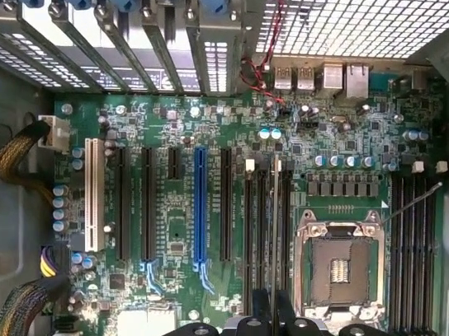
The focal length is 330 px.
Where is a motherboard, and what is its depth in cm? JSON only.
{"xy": [195, 202], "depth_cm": 25.5}
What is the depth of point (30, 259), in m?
0.236
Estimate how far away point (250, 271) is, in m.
0.265
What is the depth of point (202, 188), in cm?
25.3
